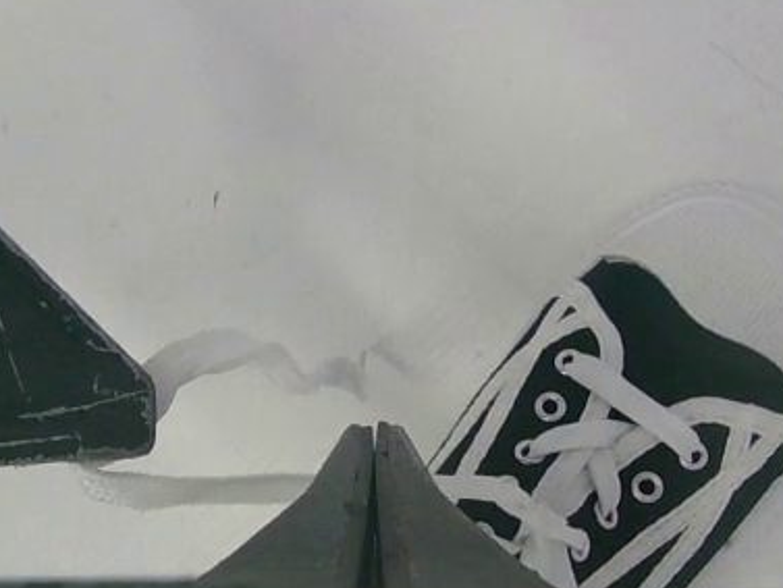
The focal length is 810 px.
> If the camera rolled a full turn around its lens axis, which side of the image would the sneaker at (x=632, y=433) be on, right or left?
right
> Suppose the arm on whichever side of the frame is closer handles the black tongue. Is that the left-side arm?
no
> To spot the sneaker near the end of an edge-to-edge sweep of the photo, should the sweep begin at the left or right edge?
left
